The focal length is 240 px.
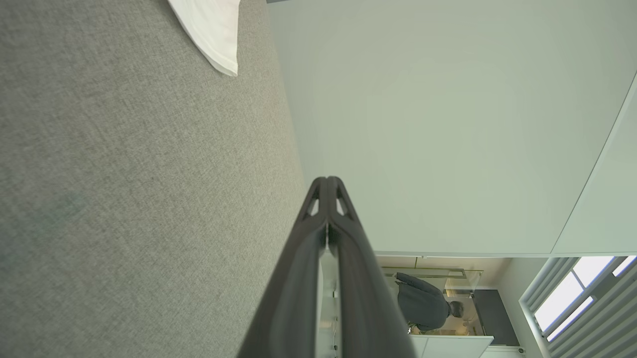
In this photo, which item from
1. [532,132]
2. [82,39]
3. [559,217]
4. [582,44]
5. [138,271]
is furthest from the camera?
[559,217]

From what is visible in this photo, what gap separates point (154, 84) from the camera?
12.5 cm

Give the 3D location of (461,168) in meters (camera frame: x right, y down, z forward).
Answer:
(0.442, -0.012, 0.742)

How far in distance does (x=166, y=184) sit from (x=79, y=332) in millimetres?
76

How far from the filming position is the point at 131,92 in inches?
4.52

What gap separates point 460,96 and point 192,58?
67.9 cm

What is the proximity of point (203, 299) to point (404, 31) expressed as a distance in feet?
2.190

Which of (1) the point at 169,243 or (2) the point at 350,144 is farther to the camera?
(2) the point at 350,144

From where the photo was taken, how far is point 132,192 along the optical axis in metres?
0.118

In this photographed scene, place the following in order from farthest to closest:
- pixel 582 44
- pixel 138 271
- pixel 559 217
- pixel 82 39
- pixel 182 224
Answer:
pixel 559 217, pixel 582 44, pixel 182 224, pixel 138 271, pixel 82 39

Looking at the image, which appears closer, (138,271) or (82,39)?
(82,39)

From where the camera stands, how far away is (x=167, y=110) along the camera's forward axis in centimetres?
13.3

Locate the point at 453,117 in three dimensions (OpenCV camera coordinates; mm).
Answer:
(375, -155, 667)

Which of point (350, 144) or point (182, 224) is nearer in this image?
point (182, 224)

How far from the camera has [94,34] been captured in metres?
0.098

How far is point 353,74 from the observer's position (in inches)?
25.84

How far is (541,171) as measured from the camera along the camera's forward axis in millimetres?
700

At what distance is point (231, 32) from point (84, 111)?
4.54 inches

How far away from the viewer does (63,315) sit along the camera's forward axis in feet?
0.312

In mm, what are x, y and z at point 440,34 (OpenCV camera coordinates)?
(293, -334, 571)

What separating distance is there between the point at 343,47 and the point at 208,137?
0.571m

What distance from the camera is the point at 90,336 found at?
0.104 metres
